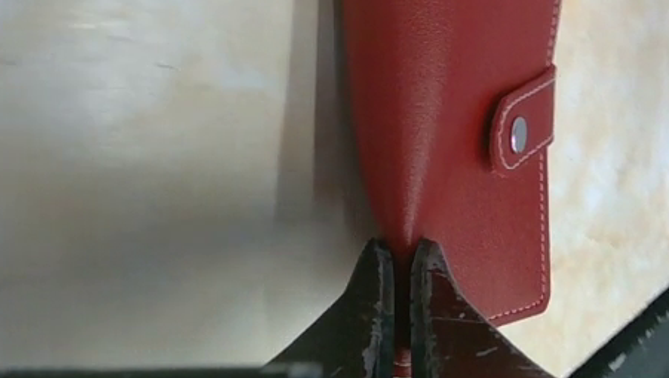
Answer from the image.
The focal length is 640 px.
The estimated depth of the spot at 249,264 from the camera is 14.3 cm.
Measured from the camera, the spot at 281,101 is 13.8 cm away.
The Euclidean distance from the spot at 577,315 to the spot at 407,298 measures 19.9 cm.
The distance from the camera to the spot at 577,315 is 27.6 cm.
In camera coordinates, the spot at 22,11 has a depth of 10.1 cm.
